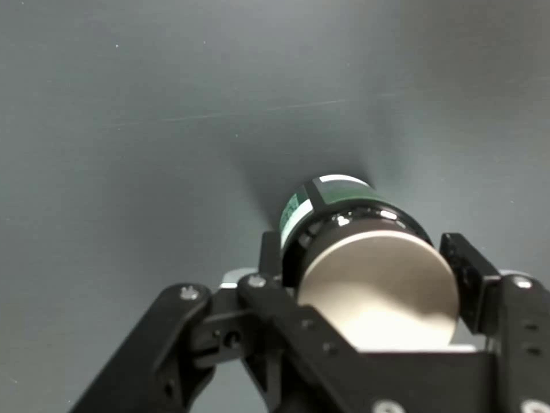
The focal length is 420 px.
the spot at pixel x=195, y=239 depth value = 9.9 inches.
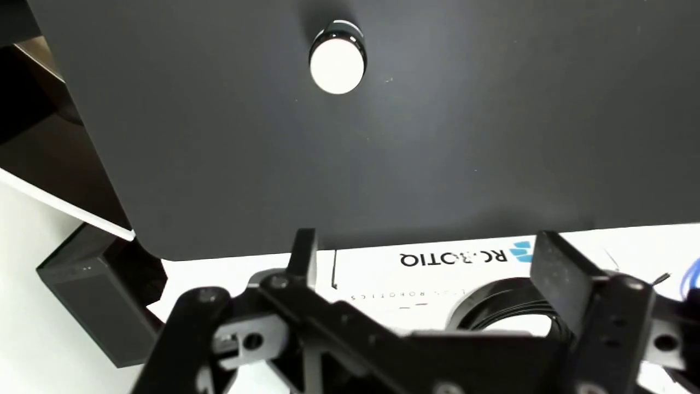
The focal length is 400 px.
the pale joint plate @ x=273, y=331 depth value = 4.5 inches.
